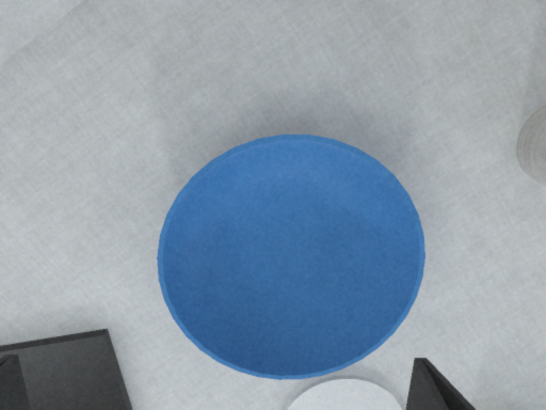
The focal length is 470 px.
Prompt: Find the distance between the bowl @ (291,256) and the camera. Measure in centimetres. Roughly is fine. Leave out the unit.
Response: 29

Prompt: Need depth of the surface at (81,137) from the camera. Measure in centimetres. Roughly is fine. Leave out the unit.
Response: 27

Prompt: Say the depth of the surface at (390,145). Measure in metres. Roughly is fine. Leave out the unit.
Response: 0.28

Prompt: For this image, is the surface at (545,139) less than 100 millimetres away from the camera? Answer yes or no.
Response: No

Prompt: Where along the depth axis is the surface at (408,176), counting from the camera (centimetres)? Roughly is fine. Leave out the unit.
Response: 28

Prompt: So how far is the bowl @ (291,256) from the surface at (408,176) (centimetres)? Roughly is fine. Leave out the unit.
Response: 9

